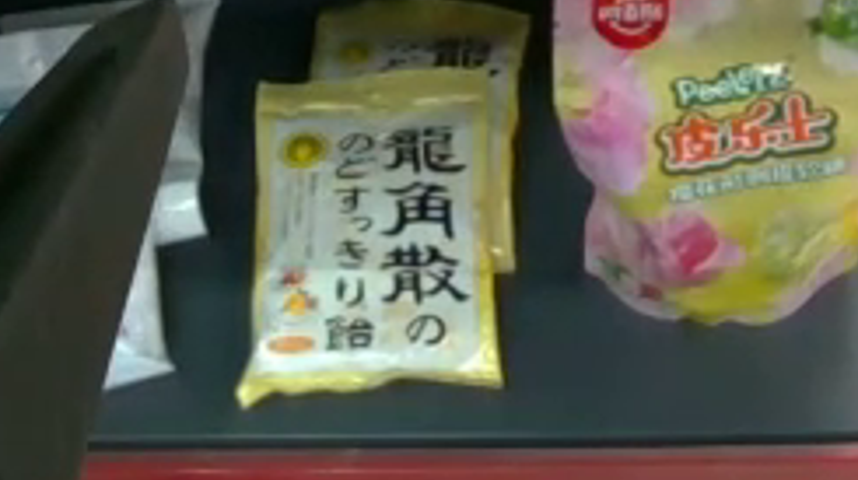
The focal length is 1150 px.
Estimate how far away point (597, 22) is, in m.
0.52
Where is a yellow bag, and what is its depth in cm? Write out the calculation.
Position in the image: (376, 292)
Edge pixels: (256, 241), (480, 230)
Size in pixels = √((480 - 256)² + (241 - 230)²) = 224 px
Physical size ≈ 12.4 cm
Depth = focal length × physical size / size in pixels = 1150 × 12.4 / 224 = 63.7 cm
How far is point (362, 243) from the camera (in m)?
0.63
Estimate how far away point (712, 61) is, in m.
0.52
